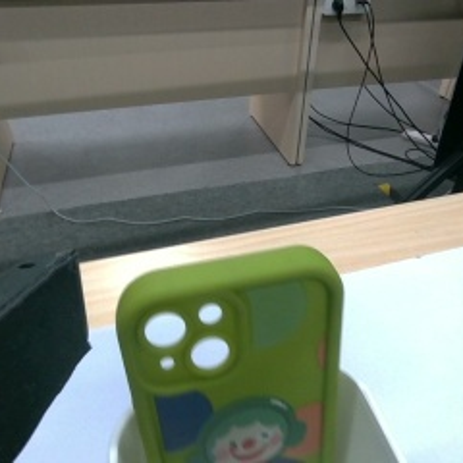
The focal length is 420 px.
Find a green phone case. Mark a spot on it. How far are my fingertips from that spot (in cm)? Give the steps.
Where the fingertips would meet: pixel (289, 255), depth ≈ 11.2 cm
Green phone case: pixel (234, 357), depth ≈ 14.3 cm
Forward = object depth - fingertip depth = 14.3 - 11.2 = 3.1 cm
Right of the fingertips ≈ -1.6 cm
Down from the fingertips ≈ 3.7 cm
Distance = √(forward² + right² + down²) = √(3.1² + (-1.6)² + 3.7²) = 5.1 cm
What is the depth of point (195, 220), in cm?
149.9
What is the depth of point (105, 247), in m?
1.378
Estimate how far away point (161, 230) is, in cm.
145.6
